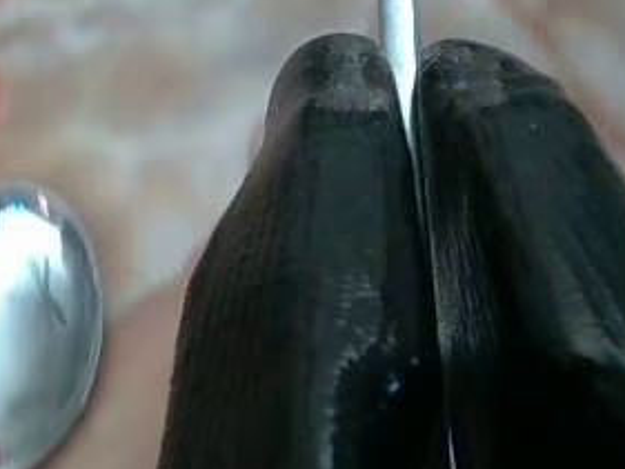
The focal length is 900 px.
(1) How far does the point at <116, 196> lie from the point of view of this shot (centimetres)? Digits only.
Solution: 21.6
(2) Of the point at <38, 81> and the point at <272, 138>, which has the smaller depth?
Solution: point at <272, 138>
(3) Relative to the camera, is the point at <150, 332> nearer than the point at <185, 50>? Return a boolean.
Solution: True
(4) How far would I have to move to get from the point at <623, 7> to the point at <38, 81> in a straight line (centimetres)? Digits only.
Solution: 17.4
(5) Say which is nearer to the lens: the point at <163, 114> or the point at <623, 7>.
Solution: point at <163, 114>
